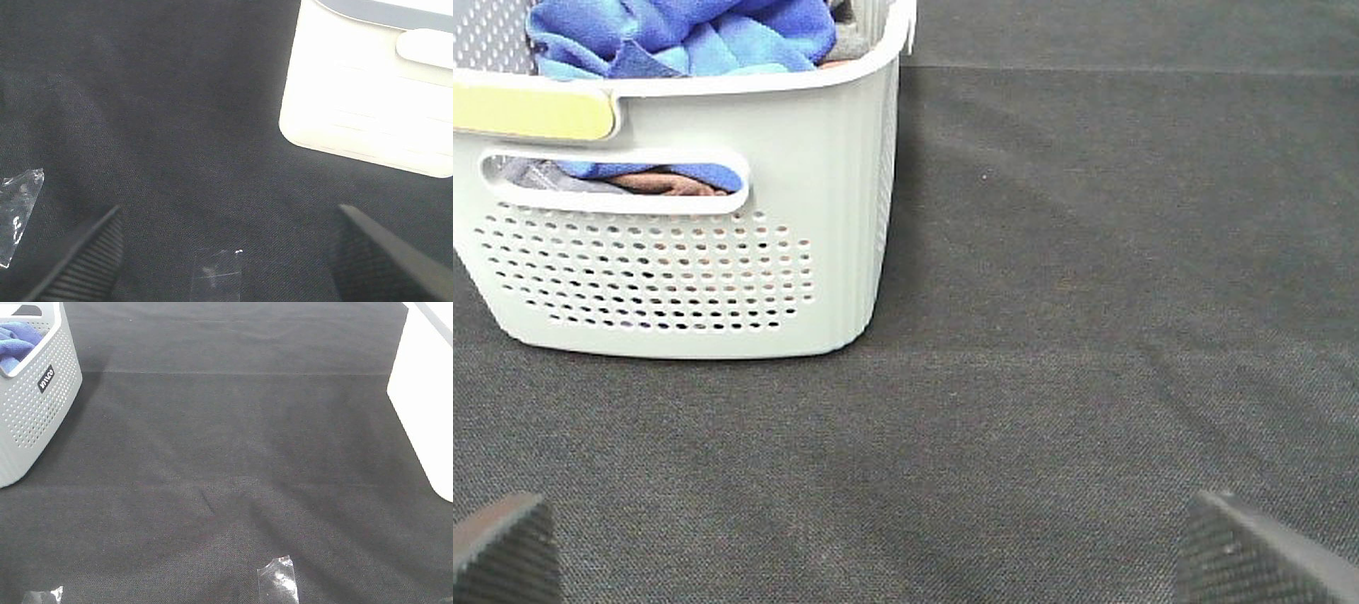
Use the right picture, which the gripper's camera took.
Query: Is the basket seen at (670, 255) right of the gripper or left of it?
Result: Going by the photo, left.
